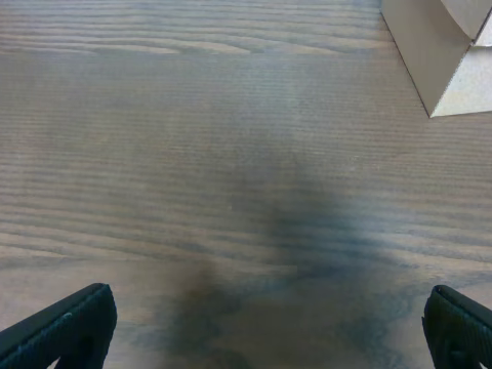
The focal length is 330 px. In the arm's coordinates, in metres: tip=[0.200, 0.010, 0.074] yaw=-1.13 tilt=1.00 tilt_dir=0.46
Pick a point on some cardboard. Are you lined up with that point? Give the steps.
Cardboard: at (473, 78)
Going straight down, the gripper lands at: (270, 339)
Error right in the picture ≈ 0.129 m
Error up in the picture ≈ 0.146 m
Picture right, in the arm's axes = (cos(yaw), sin(yaw)) = (cos(-1.13), sin(-1.13)) = (0.427, -0.904)
Picture up, in the arm's axes = (-sin(yaw), cos(yaw)) = (0.904, 0.427)
Move = error right × picture right + error up × picture up = 0.129 × (0.427, -0.904) + 0.146 × (0.904, 0.427) = (0.187, -0.054) m
Target = tip + move = (0.200, 0.010) + (0.187, -0.054) = (0.387, -0.044) m
Distance to move = √(0.187² + (-0.054)²) = 0.195 m
Lined up (within 0.02 m)? 0.195 ≥ 0.02, so no
